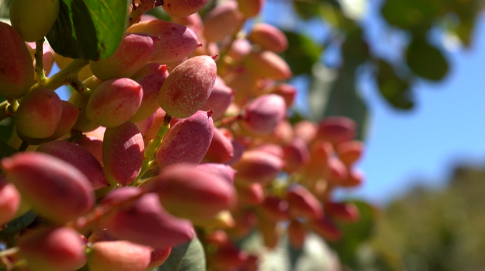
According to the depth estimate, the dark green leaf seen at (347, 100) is 54.9 cm from the camera.
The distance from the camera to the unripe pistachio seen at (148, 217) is 17.2 cm.
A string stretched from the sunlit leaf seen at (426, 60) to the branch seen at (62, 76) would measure 45.5 cm.
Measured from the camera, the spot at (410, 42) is 62.1 cm away.
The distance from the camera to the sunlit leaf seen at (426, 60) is 61.7 cm.
